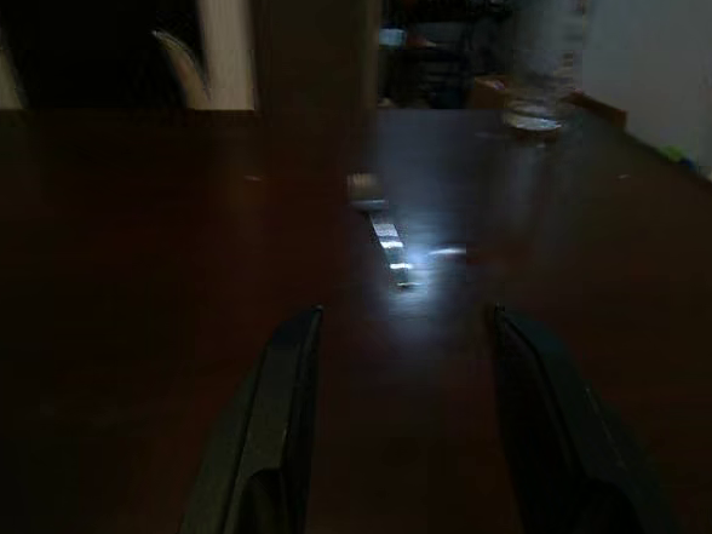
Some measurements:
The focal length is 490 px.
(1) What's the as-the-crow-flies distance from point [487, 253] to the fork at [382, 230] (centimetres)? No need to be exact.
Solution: 9 centimetres
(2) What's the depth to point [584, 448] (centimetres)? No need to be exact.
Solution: 7 centimetres
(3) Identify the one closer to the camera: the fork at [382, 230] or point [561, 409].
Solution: point [561, 409]
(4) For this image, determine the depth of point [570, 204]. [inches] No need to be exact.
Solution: 18 inches
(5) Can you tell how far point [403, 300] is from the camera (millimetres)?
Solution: 324 millimetres
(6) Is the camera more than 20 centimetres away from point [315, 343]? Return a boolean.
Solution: false
